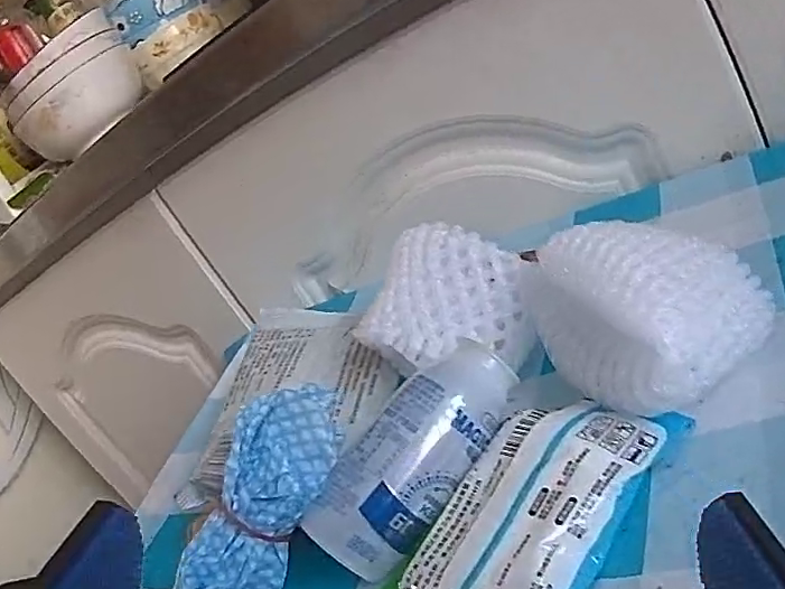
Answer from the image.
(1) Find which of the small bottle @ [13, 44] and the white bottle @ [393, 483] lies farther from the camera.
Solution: The small bottle
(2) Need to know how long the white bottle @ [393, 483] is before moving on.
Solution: Approximately 9.4 cm
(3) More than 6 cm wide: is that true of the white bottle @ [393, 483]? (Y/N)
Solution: N
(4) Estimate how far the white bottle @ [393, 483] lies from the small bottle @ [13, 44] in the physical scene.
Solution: Approximately 70.4 cm
